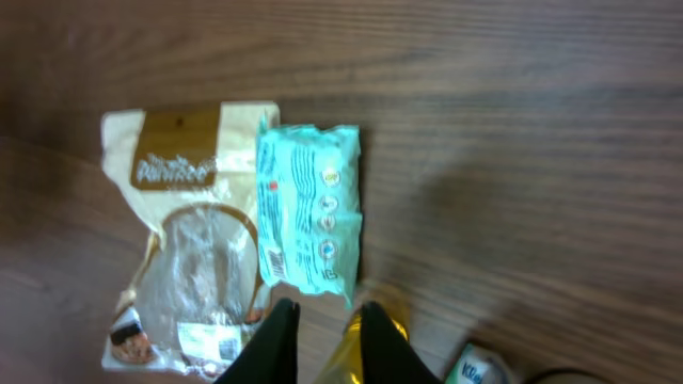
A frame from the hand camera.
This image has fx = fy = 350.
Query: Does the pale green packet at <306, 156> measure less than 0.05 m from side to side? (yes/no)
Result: No
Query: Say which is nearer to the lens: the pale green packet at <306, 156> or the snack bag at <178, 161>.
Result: The pale green packet, I think.
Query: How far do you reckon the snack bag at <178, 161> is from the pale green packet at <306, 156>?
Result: I'd say 105 mm.
